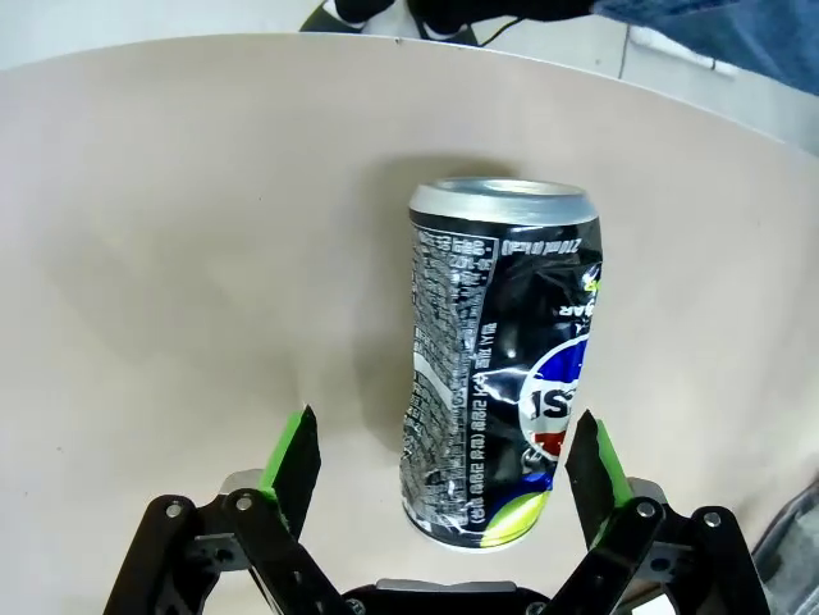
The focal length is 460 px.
**How much jaw opening does the dark can require (cm)? Leave out the unit.**
5.0

**Where along the depth axis is the dark can, counting from the camera (cm)? Leave out the unit.**
12.2

